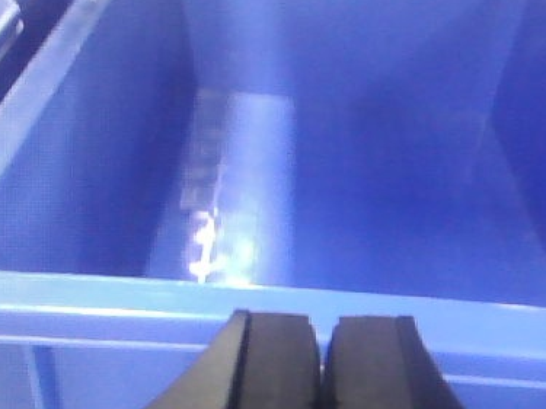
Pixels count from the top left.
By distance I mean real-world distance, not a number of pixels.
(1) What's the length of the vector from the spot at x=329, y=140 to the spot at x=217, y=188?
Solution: 0.125 meters
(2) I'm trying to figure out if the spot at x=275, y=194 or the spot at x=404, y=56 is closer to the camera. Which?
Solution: the spot at x=275, y=194
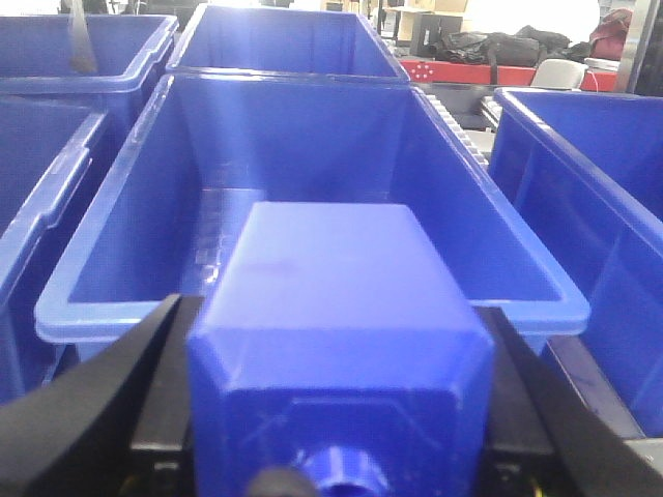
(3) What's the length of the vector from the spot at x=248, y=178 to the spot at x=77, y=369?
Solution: 0.685 meters
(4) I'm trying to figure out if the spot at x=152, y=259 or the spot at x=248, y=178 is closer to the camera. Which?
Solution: the spot at x=152, y=259
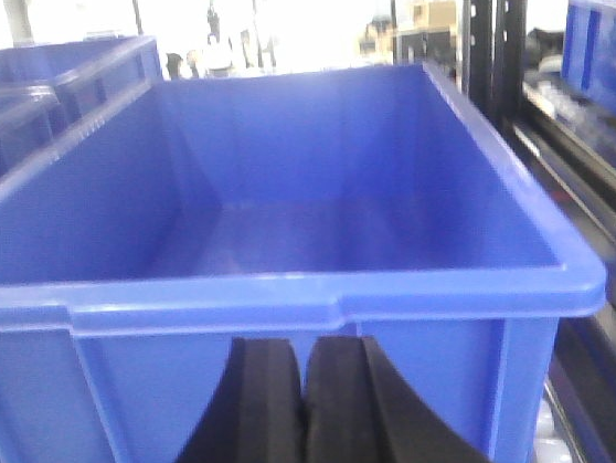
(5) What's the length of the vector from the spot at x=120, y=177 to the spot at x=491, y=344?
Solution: 0.408 meters
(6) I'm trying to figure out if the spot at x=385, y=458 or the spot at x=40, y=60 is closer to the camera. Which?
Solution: the spot at x=385, y=458
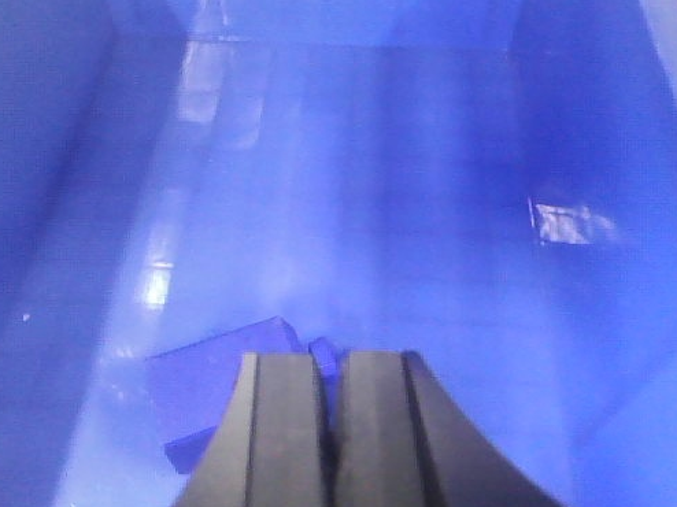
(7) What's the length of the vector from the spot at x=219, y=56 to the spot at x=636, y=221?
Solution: 0.346 meters
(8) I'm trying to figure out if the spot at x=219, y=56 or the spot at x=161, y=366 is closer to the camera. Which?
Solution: the spot at x=161, y=366
